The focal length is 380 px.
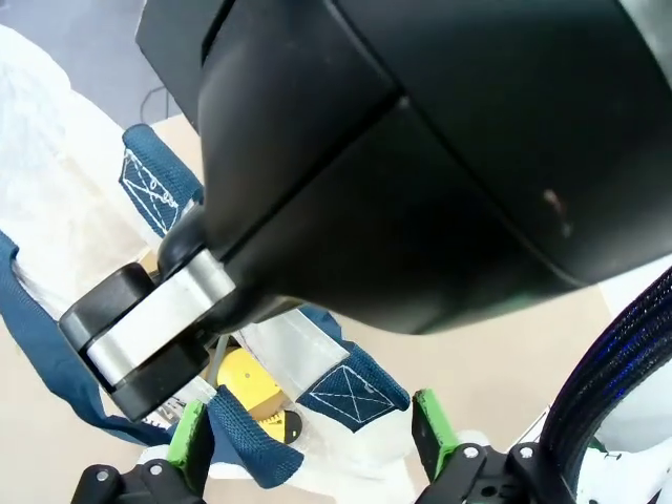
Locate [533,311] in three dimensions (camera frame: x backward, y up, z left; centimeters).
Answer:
(-51.6, -7.7, -31.2)

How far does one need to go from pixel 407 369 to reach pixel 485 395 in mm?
132

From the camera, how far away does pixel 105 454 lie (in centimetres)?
32.2

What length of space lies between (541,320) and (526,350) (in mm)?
57

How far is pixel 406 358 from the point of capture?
1.433ft

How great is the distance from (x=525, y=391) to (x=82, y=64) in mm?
1477

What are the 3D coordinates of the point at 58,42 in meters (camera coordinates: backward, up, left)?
(-0.949, 0.775, 0.959)

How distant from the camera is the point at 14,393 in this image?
0.990 ft

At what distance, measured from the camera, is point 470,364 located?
0.463 meters

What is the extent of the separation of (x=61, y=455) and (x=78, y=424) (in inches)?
1.86

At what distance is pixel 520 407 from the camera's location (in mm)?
477

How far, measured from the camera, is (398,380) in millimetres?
429

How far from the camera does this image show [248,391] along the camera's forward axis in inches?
13.81

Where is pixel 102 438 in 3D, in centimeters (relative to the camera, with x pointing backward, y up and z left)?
(-32.5, -18.9, 23.9)

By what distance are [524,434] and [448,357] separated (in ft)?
0.634

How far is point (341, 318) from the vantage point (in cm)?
42.2

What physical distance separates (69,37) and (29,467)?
4.479 ft

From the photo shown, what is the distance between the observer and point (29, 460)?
290 mm
